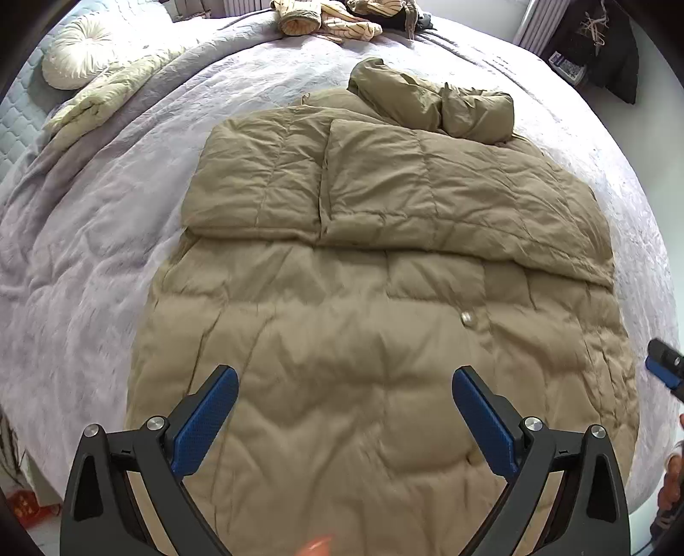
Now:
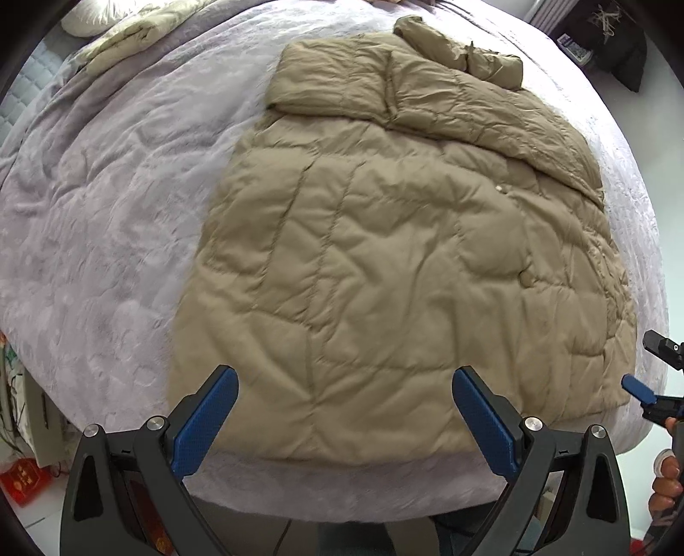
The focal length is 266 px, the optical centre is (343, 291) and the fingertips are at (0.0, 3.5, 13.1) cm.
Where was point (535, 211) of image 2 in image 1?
[516, 342]
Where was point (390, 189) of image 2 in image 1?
[295, 368]
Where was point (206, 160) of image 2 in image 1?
[136, 290]
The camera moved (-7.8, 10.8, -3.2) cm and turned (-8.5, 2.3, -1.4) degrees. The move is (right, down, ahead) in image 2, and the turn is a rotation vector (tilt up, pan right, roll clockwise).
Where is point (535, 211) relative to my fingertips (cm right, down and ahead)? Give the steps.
In image 1: (516, 342)
Lens distortion: too large to triangulate
Estimated depth ≈ 22.8 cm
Right of the camera ≈ 21.4 cm
Down from the camera ≈ -9.0 cm
Offset = (right, down, depth) - fingertips = (21.4, -9.0, 22.8) - (0.0, 3.5, 13.1) = (21.4, -12.5, 9.7) cm
If I closed now, would that point be between the fingertips? no
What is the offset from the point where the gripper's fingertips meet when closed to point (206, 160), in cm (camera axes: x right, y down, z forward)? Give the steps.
In image 1: (136, 290)
Lens distortion: too large to triangulate
Estimated depth ≈ 23.6 cm
Right of the camera ≈ -14.9 cm
Down from the camera ≈ -14.3 cm
Offset = (right, down, depth) - fingertips = (-14.9, -14.3, 23.6) - (0.0, 3.5, 13.1) = (-14.9, -17.8, 10.5) cm
If I closed now, would that point be between the fingertips? no
